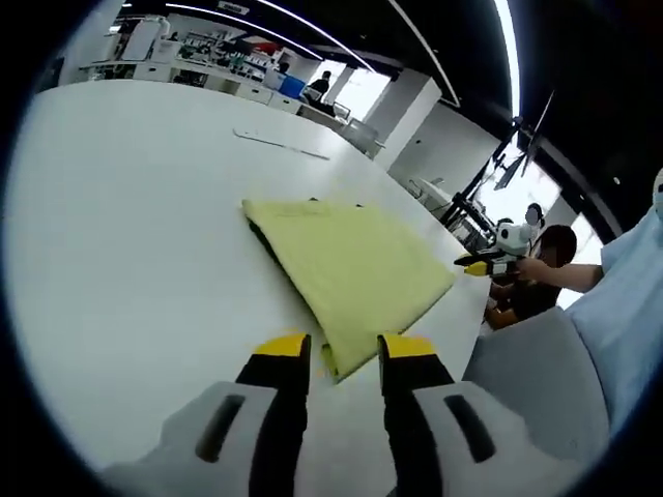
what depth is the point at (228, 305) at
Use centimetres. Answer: approx. 14.1cm
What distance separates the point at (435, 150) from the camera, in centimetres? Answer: approx. 445.3cm
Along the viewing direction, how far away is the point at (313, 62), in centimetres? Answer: approx. 547.6cm
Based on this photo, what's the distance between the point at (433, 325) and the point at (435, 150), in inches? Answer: approx. 204.3in
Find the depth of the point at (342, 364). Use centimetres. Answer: approx. 14.8cm
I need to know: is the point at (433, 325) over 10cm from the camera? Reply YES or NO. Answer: YES
